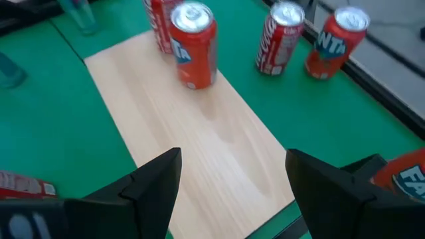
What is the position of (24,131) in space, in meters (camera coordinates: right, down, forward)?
(-0.346, 0.019, 0.385)

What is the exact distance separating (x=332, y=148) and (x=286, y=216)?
145 mm

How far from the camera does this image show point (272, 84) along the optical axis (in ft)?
1.420

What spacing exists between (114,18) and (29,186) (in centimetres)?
40.5

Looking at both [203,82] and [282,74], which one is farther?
[282,74]

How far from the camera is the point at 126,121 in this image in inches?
13.60

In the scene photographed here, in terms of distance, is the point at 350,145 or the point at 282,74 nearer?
the point at 350,145

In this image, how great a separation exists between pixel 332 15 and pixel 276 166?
0.263 metres

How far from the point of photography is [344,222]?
0.216 ft

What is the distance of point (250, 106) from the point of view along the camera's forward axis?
411 millimetres

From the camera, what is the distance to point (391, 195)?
6.3cm

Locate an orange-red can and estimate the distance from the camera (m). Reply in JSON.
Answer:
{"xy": [193, 45], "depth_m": 0.276}

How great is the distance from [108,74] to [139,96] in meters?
0.079

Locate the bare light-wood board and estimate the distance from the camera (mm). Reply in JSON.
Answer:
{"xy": [193, 138], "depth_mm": 333}

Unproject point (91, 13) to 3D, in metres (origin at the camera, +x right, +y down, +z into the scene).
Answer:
(-0.275, -0.240, 0.474)

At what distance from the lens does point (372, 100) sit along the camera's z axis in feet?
1.373

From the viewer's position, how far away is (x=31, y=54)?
1.523 ft

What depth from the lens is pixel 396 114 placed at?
1.313ft
